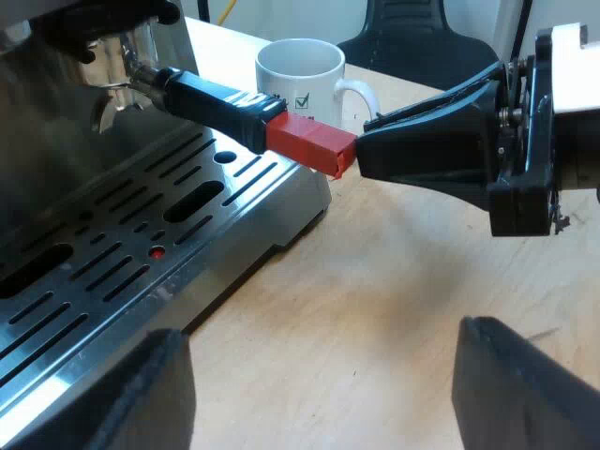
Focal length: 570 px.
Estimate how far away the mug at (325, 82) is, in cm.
51.3
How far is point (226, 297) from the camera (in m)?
0.419
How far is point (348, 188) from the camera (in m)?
0.520
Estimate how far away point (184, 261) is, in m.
0.368
